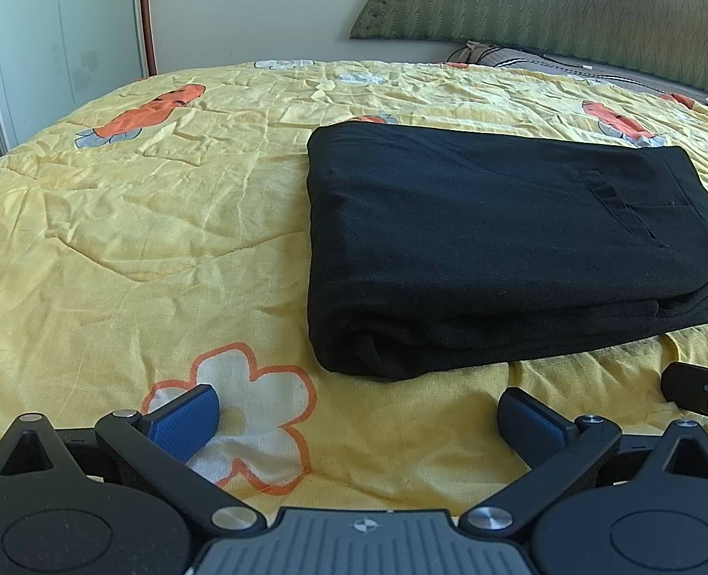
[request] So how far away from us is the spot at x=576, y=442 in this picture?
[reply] 8.2 cm
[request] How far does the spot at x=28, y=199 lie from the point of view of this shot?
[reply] 26.9 cm
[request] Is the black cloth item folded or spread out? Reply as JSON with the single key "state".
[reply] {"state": "folded"}
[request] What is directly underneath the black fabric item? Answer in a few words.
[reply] A yellow flowered bedspread
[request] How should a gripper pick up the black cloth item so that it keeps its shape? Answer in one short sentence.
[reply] Grip all its layers together at one edge and lift slowly, keeping it level.
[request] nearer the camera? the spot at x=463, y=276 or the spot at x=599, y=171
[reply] the spot at x=463, y=276
